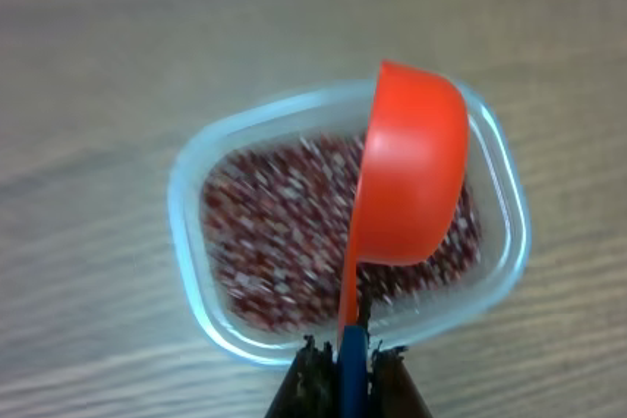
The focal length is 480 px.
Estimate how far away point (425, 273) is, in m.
0.25
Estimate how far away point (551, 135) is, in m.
0.31
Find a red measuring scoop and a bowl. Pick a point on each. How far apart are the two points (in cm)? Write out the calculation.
Red measuring scoop: at (412, 178), depth ~ 12.9 cm
Bowl: at (324, 112), depth ~ 22.5 cm
Offset across the image ~ 4.8 cm
Depth offset = 22.5 - 12.9 = 9.6 cm
Distance = sqrt(offset across the image**2 + depth offset**2) = sqrt(4.8**2 + 9.6**2) = 10.7 cm
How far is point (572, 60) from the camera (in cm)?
31.9
